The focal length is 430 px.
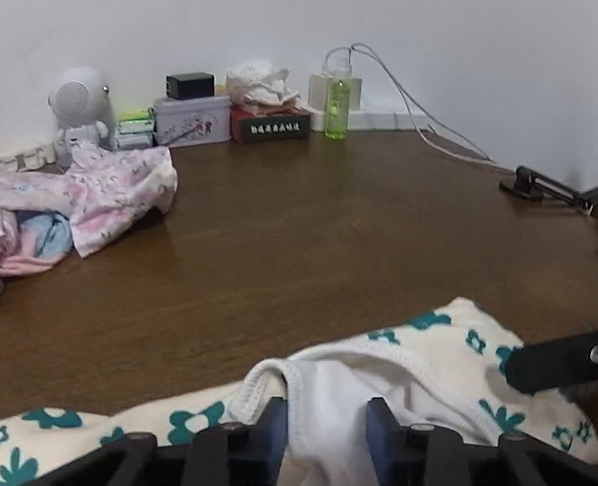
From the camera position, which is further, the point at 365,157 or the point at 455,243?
the point at 365,157

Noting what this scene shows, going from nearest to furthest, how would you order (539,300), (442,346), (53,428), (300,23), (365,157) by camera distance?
(53,428), (442,346), (539,300), (365,157), (300,23)

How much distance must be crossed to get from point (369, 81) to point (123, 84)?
1.301ft

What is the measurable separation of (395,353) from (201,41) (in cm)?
57.4

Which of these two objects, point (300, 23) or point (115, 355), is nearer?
point (115, 355)

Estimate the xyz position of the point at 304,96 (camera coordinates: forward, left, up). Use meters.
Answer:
(0.680, -0.006, 0.244)

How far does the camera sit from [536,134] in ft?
2.982

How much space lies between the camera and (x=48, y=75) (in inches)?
20.20

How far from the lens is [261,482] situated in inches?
3.67

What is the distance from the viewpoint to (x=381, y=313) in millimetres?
265

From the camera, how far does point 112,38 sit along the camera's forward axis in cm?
52.9

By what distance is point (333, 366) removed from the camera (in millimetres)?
168

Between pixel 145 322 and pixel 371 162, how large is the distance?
0.370 meters

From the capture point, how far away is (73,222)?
0.316 m

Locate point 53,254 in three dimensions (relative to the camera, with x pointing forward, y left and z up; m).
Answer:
(0.308, 0.200, -0.002)

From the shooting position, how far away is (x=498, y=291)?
294mm

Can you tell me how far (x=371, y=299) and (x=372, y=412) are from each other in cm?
15.3

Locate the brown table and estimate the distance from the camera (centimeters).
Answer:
(328, 237), 35.0 centimeters

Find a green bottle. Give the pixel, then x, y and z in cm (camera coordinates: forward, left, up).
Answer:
(336, 111), at (62.0, -5.4, 19.9)

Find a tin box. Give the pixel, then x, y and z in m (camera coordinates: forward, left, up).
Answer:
[193, 119], at (0.566, 0.146, 0.174)
